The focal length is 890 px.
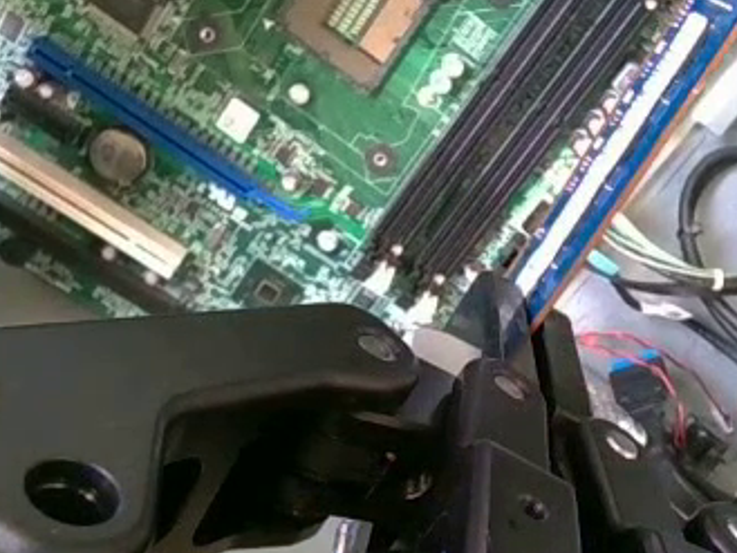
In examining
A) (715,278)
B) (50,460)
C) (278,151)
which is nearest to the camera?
(50,460)

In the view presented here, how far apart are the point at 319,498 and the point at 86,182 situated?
0.907 feet

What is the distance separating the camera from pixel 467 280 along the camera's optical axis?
36.1 centimetres

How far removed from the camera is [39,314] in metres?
0.360

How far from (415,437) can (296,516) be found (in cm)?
1.8

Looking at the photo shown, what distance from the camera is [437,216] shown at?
0.348 metres

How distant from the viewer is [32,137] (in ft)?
1.161

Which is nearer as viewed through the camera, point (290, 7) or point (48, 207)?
point (290, 7)

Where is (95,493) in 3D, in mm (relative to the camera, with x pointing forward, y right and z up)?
(75, -23, -18)

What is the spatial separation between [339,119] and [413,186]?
0.121 ft

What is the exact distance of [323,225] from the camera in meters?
0.358

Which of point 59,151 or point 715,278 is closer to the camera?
point 715,278

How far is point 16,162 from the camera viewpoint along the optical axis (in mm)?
343

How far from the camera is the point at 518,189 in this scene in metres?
0.344

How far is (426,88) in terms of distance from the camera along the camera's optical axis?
338mm

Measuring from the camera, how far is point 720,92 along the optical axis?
33.7 cm

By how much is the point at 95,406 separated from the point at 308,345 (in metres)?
0.030

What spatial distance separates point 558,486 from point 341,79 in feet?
0.864

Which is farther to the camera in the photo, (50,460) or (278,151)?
(278,151)

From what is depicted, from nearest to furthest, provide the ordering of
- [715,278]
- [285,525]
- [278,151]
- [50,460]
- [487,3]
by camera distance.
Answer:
[50,460]
[285,525]
[715,278]
[487,3]
[278,151]

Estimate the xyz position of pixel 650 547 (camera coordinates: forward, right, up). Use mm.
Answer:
(91, 31, -29)

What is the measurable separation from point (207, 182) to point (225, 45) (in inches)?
2.01

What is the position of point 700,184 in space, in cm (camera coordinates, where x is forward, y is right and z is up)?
(34.7, 13.2, 3.7)
